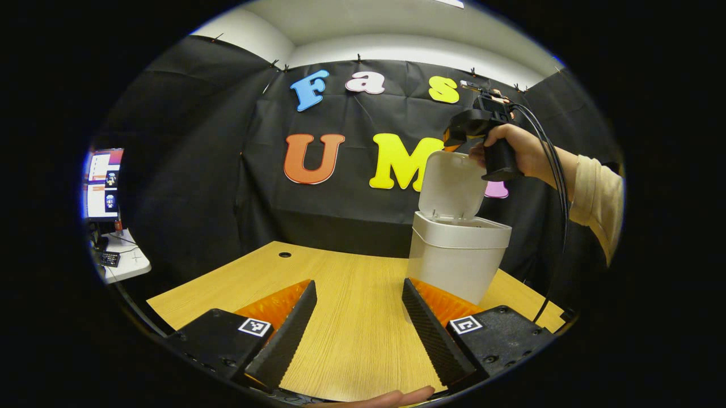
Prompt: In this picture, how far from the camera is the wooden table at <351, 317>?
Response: About 32.3 cm

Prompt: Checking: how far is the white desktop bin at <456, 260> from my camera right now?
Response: About 26.0 cm

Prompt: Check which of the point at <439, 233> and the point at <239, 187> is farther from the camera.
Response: The point at <239, 187>

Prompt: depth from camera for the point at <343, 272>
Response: About 54.5 cm

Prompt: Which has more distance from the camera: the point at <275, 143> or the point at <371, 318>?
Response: The point at <275, 143>

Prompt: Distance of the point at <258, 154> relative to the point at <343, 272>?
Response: About 73.7 cm

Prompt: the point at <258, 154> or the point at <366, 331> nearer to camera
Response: The point at <366, 331>

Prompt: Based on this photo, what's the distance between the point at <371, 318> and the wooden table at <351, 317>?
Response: About 4.1 cm

